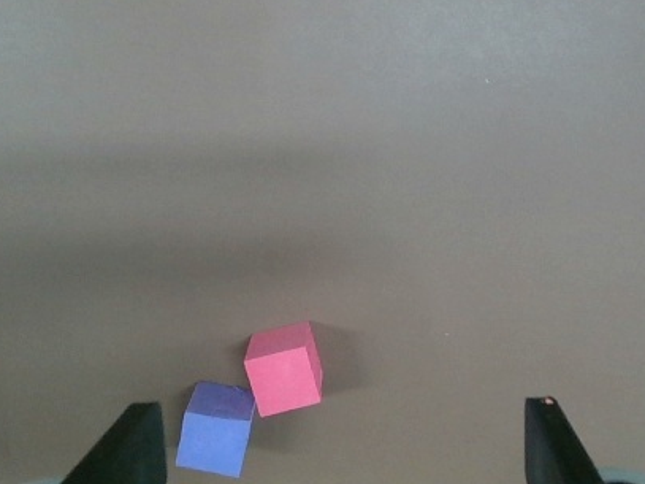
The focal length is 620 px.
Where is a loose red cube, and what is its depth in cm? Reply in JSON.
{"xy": [284, 370], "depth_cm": 56.8}
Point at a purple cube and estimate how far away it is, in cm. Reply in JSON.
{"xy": [216, 427], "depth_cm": 57.8}
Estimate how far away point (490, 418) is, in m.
0.646
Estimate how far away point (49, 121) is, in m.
0.576
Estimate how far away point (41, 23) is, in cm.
56.0
